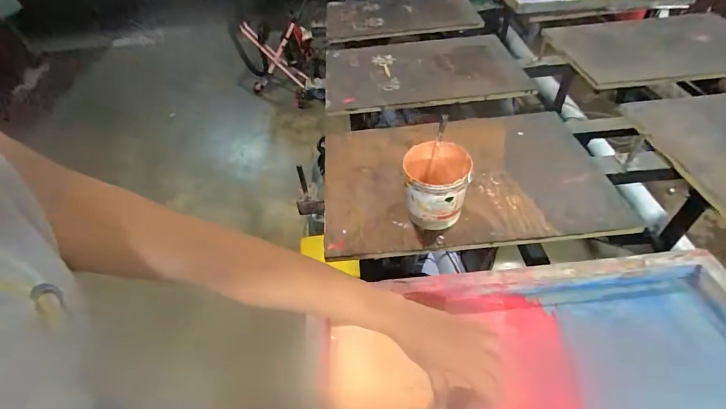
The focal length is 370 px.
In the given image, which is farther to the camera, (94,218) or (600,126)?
(600,126)

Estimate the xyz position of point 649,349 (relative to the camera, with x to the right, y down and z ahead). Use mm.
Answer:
(426, 215, 551)

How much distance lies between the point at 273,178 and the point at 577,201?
182.1 centimetres

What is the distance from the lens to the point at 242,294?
1.364 feet

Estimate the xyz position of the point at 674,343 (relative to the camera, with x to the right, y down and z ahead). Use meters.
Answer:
(0.463, 0.206, 0.552)

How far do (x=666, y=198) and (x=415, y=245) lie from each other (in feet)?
6.511

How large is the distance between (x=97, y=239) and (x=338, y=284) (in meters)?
0.246

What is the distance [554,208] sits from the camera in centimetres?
79.0

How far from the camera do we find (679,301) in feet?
1.944

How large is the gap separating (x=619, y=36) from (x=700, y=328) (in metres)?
1.098

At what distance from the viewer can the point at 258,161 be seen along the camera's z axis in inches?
94.14

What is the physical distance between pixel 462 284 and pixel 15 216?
0.542 m

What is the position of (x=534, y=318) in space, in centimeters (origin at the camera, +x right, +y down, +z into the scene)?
(27.3, 18.1, 59.3)

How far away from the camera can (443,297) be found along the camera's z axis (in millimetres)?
596

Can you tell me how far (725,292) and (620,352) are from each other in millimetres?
202

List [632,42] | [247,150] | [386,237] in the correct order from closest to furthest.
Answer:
[386,237] < [632,42] < [247,150]

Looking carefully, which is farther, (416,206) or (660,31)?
(660,31)

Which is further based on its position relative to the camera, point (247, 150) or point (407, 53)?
point (247, 150)

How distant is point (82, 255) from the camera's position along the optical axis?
0.314 m

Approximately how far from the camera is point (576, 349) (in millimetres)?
557

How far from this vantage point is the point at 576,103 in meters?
2.412

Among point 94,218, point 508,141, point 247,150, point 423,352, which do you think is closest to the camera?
point 94,218

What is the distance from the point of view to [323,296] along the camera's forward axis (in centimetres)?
44.5
